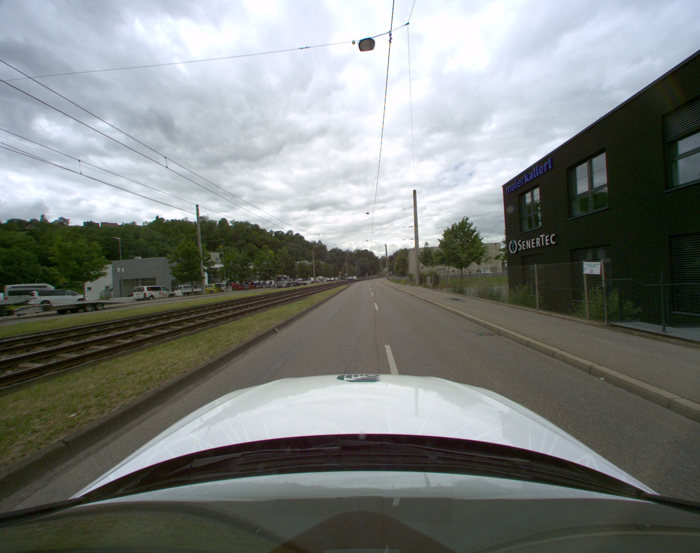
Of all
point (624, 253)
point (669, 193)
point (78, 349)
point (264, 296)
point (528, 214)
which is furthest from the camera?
point (264, 296)

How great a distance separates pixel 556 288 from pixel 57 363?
1297 centimetres

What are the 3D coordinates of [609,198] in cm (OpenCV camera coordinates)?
(999, -298, 1028)

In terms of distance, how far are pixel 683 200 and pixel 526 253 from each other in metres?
8.13

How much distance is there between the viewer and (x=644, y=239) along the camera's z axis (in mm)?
9088

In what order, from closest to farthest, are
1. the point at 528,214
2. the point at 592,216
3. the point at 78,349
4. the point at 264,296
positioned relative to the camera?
the point at 78,349
the point at 592,216
the point at 528,214
the point at 264,296

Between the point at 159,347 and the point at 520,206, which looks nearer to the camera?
the point at 159,347

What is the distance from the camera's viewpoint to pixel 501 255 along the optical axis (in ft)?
86.1

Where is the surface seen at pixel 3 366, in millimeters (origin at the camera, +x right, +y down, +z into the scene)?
(-7017, 1805, 5229)

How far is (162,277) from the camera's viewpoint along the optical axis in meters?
48.2

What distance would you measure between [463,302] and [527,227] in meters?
7.89

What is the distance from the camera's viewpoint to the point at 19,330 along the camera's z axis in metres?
9.14

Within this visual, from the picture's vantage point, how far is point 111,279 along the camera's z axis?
56.2m

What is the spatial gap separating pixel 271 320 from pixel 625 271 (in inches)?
517

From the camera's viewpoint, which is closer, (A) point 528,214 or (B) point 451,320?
(B) point 451,320

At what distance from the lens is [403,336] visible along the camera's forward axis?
21.6 feet

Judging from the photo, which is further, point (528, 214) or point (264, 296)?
point (264, 296)

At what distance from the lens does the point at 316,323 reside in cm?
867

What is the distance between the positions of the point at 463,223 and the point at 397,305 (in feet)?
86.6

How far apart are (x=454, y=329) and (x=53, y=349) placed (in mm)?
10731

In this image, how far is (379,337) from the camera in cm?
650

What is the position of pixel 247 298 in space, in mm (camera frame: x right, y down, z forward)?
(-8908, 1952, 21753)

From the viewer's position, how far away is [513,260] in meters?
17.4
